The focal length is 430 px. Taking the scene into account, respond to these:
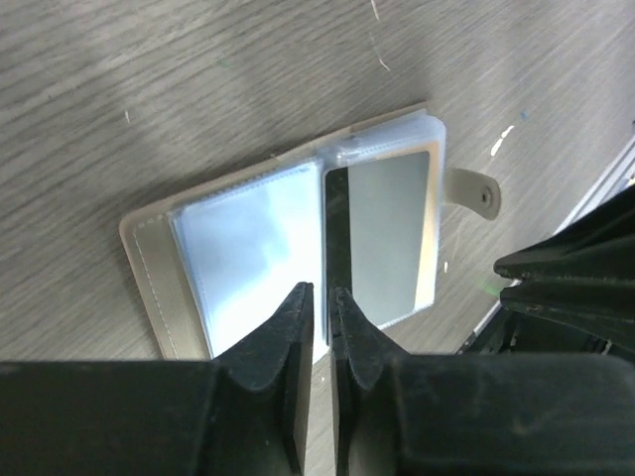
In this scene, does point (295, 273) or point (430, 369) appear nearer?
point (430, 369)

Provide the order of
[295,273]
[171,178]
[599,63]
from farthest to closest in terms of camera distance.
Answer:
[599,63] > [295,273] > [171,178]

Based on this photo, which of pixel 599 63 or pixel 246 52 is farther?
pixel 599 63

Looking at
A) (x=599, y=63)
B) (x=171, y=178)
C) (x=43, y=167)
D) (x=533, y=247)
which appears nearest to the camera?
(x=43, y=167)

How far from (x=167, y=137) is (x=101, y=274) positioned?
4.7 centimetres

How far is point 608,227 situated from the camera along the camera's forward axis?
170 mm

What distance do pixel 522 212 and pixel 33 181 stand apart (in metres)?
0.328

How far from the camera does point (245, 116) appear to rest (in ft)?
0.484

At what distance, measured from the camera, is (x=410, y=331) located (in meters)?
0.277

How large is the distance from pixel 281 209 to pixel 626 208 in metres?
0.145

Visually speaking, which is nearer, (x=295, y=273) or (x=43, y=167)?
(x=43, y=167)

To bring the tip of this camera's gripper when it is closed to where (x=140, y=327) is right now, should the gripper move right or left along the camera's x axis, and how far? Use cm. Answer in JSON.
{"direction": "left", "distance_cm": 6.1}

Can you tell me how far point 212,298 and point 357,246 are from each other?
0.211ft

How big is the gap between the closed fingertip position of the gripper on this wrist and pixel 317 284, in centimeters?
3.2

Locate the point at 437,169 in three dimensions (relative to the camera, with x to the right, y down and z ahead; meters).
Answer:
(0.054, -0.031, 0.193)

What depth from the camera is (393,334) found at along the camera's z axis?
0.865 feet

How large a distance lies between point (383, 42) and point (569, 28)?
0.636 feet

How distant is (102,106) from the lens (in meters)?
0.118

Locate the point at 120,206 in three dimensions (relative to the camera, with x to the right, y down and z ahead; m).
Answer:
(-0.059, -0.009, 0.129)

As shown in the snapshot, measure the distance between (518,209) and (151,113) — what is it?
29.2 cm

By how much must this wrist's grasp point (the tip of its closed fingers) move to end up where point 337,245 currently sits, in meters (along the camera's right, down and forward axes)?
(0.008, -0.016, 0.028)

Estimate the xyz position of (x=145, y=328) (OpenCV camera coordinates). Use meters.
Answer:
(-0.059, 0.031, 0.148)

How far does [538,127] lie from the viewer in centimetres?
30.8

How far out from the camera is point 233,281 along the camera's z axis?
0.518ft

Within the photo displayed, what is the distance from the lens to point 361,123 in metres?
0.186

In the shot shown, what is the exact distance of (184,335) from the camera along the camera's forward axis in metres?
0.159

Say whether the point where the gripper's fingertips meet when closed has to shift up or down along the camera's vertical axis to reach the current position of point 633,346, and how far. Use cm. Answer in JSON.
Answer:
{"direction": "down", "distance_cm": 2.1}
